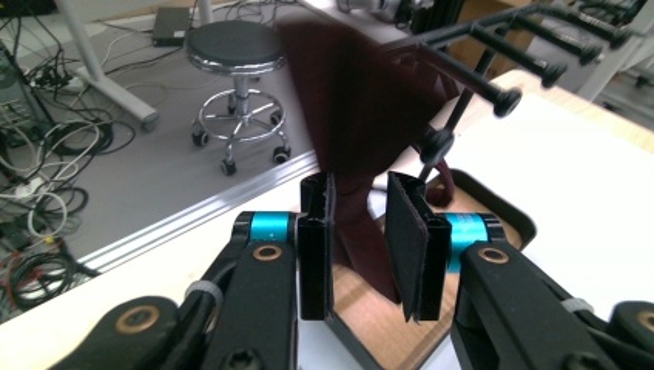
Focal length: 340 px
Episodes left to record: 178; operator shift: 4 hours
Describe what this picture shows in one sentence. A black two-fingered gripper is at a piece of dark red fabric beside a black rack with pegs on a light table, with a stool and tangled cables on the grey floor behind.
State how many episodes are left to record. 178 episodes
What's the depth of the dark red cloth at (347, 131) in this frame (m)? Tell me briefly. 0.117 metres from the camera.
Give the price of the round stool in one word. Unknown
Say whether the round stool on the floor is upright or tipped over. upright
